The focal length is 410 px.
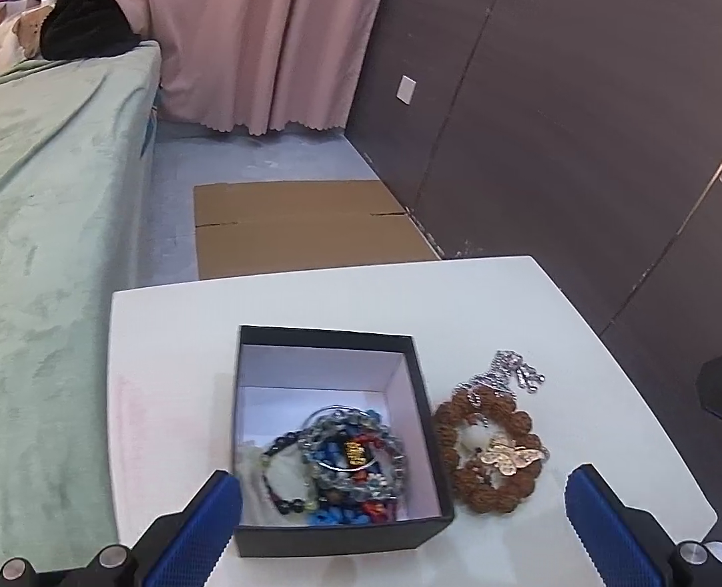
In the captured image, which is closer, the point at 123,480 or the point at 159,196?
the point at 123,480

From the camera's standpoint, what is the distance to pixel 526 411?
0.297 meters

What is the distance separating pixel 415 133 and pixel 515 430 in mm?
1209

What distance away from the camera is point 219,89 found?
1.398 meters

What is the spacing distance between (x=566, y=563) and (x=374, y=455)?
6.01 inches

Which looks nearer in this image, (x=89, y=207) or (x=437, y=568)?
(x=437, y=568)

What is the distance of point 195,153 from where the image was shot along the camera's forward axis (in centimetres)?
145.9

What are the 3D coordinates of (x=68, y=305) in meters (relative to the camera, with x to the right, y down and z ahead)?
(-0.250, 0.000, 0.284)

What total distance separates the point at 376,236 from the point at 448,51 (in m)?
0.639

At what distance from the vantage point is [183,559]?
0.224 feet

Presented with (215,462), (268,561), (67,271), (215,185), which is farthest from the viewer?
(215,185)

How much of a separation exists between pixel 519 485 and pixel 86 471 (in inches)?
11.19

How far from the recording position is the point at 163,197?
1.211m

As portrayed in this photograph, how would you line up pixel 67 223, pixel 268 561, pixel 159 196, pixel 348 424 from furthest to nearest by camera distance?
pixel 159 196 > pixel 67 223 > pixel 348 424 > pixel 268 561

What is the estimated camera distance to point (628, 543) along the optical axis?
5.9cm

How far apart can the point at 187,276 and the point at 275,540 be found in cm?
91.8

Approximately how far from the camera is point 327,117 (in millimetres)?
1661

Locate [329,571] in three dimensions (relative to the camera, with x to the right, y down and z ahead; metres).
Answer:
(-0.021, 0.149, 0.184)

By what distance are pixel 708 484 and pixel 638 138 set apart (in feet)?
2.173

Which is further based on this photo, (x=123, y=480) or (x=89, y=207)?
(x=89, y=207)

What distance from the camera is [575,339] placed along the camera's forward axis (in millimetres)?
373

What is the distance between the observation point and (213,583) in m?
0.166

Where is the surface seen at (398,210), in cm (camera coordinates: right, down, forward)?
(12.4, -28.8, 139.9)
